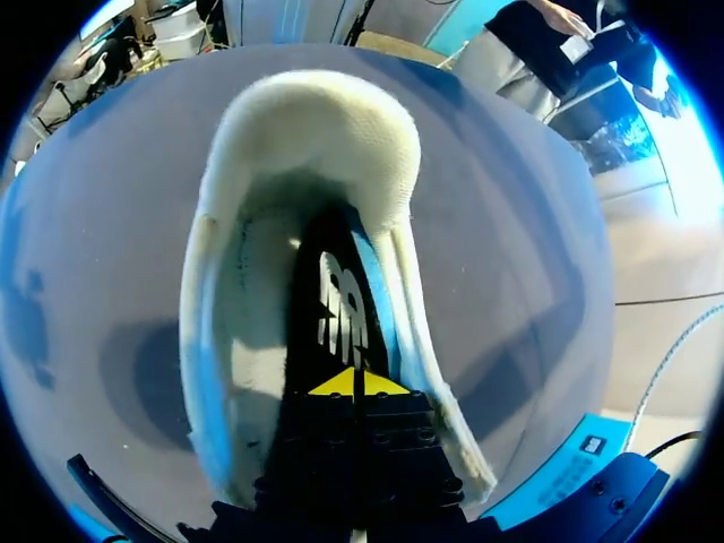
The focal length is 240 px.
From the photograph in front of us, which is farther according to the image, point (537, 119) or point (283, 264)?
point (537, 119)

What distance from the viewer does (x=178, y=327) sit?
0.121 meters

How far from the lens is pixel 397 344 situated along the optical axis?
0.339 feet

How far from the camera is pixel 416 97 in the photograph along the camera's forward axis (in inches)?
7.84

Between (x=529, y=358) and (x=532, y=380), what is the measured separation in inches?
1.31

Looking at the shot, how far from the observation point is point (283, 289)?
0.470 ft

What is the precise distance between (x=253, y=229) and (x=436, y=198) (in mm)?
144

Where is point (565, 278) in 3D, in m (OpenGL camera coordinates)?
(0.291, -0.003, -0.249)

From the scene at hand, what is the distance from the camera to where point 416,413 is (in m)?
0.071

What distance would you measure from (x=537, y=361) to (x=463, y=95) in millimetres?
348

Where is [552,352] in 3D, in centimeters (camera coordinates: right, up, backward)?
(25.0, -9.9, -22.6)

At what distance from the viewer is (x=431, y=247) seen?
0.180 metres

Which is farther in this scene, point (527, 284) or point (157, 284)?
point (527, 284)

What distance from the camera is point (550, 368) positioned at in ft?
0.732

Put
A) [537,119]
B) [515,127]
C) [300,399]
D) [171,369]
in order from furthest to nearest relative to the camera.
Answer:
[537,119]
[515,127]
[171,369]
[300,399]

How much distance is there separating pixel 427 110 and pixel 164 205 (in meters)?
0.256

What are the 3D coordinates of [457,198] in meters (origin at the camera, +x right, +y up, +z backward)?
(0.087, 0.070, -0.194)

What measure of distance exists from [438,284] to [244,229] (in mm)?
143

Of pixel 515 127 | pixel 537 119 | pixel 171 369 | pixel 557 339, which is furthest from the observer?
pixel 537 119

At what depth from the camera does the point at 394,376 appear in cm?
10.2

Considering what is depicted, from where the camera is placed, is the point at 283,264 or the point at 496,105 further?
the point at 496,105

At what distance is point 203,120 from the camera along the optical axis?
13.4 centimetres

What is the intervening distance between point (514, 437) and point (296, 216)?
1.078 ft
